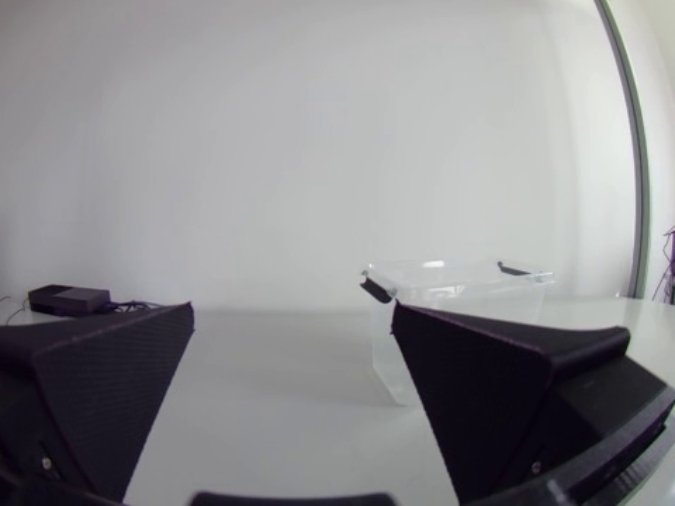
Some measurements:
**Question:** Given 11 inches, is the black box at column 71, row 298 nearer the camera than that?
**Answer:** Nope

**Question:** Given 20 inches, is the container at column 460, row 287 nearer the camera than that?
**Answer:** Yep

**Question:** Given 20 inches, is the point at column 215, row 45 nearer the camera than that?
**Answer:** Nope

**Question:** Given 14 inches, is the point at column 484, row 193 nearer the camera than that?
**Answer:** Nope

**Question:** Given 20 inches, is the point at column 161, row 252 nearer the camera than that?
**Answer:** Nope

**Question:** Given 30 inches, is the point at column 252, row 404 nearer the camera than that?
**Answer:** Yep

